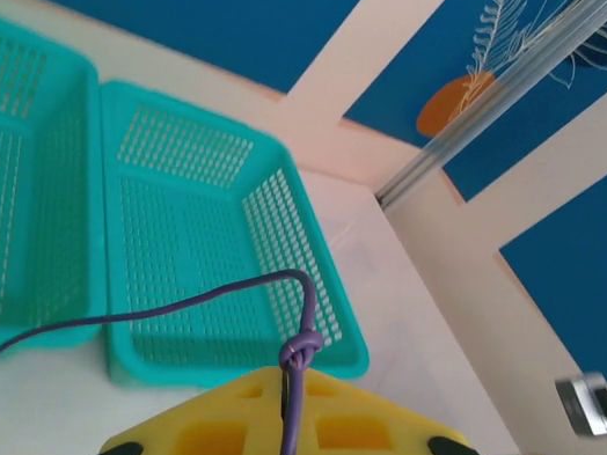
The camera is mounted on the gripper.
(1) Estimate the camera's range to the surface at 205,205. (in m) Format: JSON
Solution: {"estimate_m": 0.610}
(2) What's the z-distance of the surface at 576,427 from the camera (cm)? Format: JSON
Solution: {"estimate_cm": 34.0}
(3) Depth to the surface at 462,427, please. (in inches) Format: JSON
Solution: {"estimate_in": 26.3}
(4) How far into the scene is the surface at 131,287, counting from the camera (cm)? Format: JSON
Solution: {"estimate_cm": 45.9}
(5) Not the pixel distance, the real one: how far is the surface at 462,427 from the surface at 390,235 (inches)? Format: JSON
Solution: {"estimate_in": 14.4}
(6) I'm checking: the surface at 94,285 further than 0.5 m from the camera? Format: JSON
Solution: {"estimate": false}
